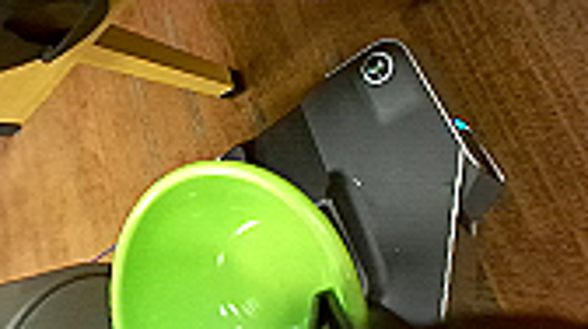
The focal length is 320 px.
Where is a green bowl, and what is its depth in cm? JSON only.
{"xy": [229, 253], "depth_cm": 17.6}
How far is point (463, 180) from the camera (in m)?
0.456
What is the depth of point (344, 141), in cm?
56.9
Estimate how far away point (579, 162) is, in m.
0.616
